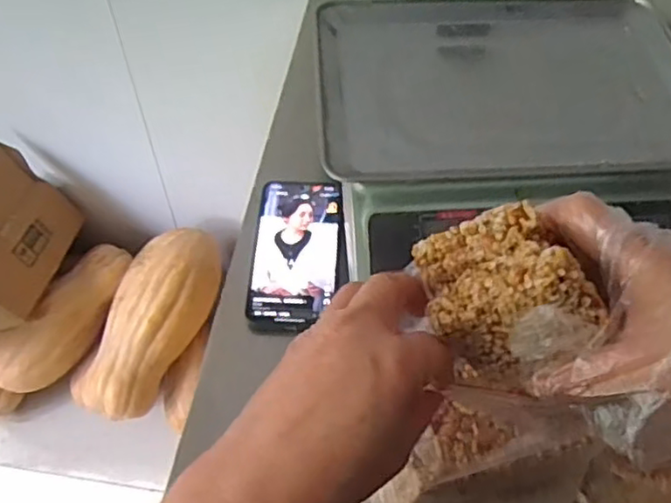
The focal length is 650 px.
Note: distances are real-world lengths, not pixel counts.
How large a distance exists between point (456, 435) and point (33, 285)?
100.0cm

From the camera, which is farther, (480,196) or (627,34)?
(627,34)

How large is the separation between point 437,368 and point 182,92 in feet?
2.98

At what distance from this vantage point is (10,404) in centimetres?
126.9

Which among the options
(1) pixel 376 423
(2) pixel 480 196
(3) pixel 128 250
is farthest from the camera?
(3) pixel 128 250

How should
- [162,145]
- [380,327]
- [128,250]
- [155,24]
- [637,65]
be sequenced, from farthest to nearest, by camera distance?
[128,250], [162,145], [155,24], [637,65], [380,327]

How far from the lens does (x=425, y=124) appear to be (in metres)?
0.56

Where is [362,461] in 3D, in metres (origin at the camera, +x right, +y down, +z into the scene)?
(0.010, 0.077, 0.239)

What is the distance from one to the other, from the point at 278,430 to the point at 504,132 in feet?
1.31

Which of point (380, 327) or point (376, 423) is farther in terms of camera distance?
point (380, 327)

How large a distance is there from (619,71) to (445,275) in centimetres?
40.4

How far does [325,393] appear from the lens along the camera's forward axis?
241 millimetres

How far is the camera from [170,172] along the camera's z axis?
118.0cm

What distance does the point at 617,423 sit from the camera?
0.27 meters

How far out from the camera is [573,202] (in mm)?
291

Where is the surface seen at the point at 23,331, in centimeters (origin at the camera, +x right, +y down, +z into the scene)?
(-56.0, 14.3, 116.7)

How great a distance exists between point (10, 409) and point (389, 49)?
1.09 metres

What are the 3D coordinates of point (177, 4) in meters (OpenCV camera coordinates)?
(-0.240, -0.375, 0.990)

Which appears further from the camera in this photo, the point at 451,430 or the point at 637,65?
the point at 637,65

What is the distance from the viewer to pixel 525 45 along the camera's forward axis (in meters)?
0.63

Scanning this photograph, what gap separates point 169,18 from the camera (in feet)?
3.26

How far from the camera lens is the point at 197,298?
1.17 meters

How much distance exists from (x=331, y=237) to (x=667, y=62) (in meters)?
0.34
